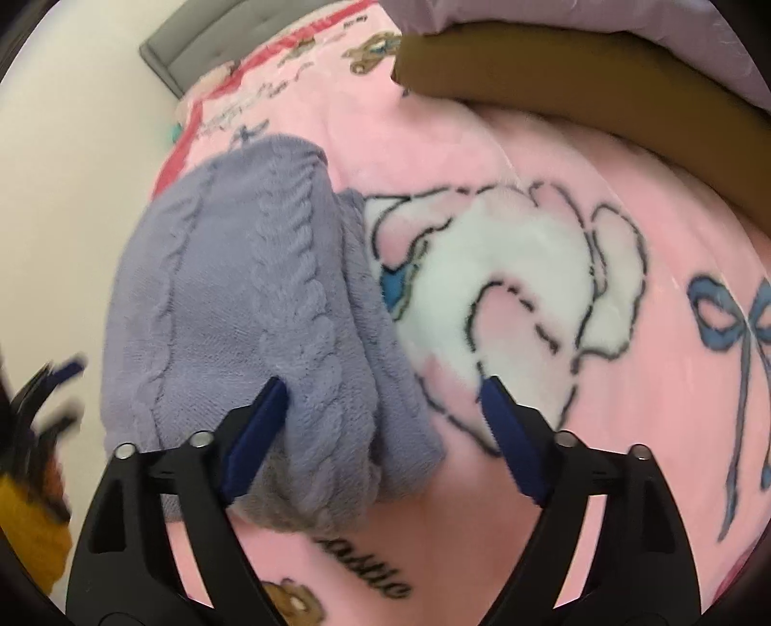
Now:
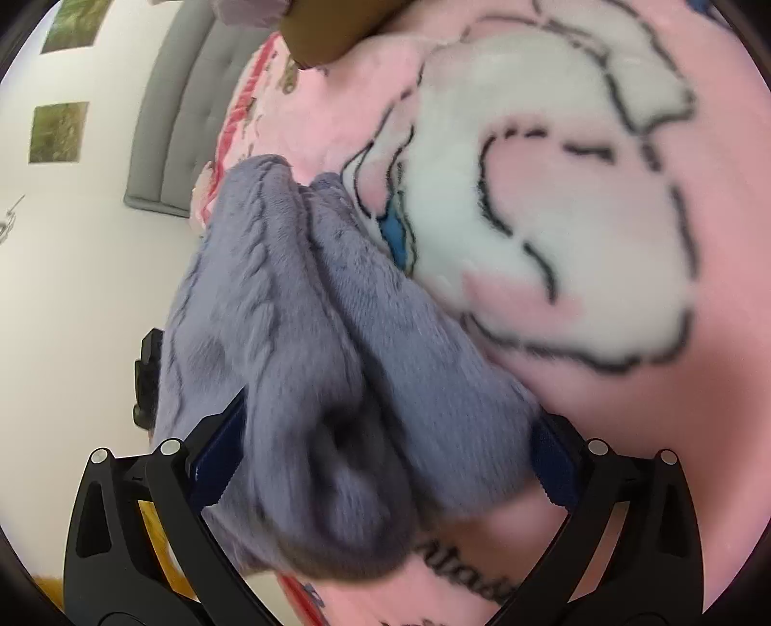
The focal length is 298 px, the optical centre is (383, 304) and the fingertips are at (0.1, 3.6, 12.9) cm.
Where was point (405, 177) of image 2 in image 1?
[424, 257]
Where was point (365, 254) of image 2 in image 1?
[379, 309]
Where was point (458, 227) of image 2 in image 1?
[444, 323]
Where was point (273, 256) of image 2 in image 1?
[323, 270]
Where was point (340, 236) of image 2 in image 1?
[364, 279]
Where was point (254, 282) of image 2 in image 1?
[310, 291]
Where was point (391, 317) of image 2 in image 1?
[382, 364]
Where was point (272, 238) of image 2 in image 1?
[319, 250]
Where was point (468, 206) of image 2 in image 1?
[457, 314]
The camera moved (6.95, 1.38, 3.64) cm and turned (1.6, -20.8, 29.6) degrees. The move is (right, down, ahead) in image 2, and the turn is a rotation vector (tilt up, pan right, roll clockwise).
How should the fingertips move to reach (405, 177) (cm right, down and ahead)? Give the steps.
In image 1: (424, 257)
Lens distortion: small
With the camera's turn undone = (424, 257) rotated by (-1.6, 20.8, -29.6) degrees = (508, 216)
Parallax in x = 508 − 405 = 103 px
Pixels from centre = 508 − 383 = 125 px
Depth = (focal length × move right − pixels from centre × move ahead) / parallax = (298 × 6.95 − 125 × 3.64) / 103 = (2071.1 − 455) / 103 = 1616.1 / 103 = 15.7 cm
Right of the camera ≈ 1.2 cm
Down from the camera ≈ -7.2 cm
Offset = (right, down, depth) − fingertips = (1.2, -7.2, 15.7) − (0.1, 3.6, 12.9) = (1.1, -10.8, 2.8) cm
Is that point where the fingertips would close? no
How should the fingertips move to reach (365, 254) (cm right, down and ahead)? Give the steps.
In image 1: (379, 309)
Lens distortion: small
With the camera's turn undone = (379, 309) rotated by (-1.6, 20.8, -29.6) degrees = (492, 290)
Parallax in x = 492 − 365 = 127 px
Pixels from centre = 492 − 383 = 109 px
Depth = (focal length × move right − pixels from centre × move ahead) / parallax = (298 × 6.95 − 109 × 3.64) / 127 = (2071.1 − 396.76) / 127 = 1674.34 / 127 = 13.2 cm
Right of the camera = (x − centre x) × depth / focal length = (365 − 383) × 13.2 / 298 = -0.8 cm
Down from the camera = (y − centre y) × depth / focal length = (254 − 304) × 13.2 / 298 = -2.2 cm
Offset = (right, down, depth) − fingertips = (-0.8, -2.2, 13.2) − (0.1, 3.6, 12.9) = (-0.9, -5.8, 0.3) cm
Is that point where the fingertips would close? no
